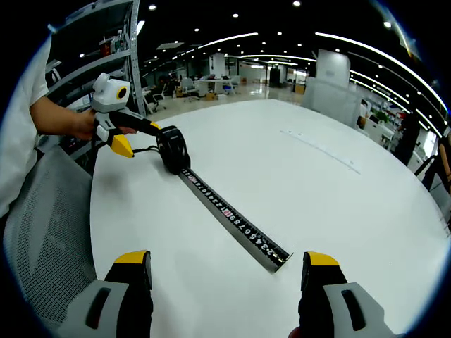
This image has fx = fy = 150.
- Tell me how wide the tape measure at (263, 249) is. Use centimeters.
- 2.9cm wide.
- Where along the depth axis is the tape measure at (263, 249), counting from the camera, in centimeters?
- About 16.0cm from the camera.
